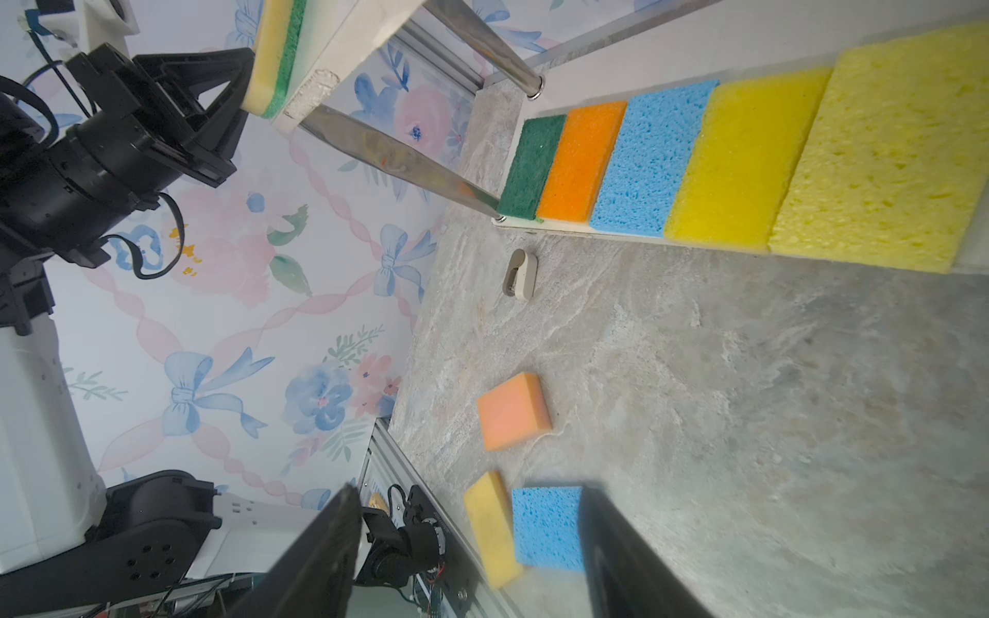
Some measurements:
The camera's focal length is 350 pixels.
If you push the blue sponge at (x=661, y=127) sideways from its right side, as seen from the camera, does it move away from the gripper or toward the gripper? -> toward the gripper
Say the blue sponge at (x=661, y=127) is blown rightward. Does it drift toward the edge or the middle of the image? -> the edge
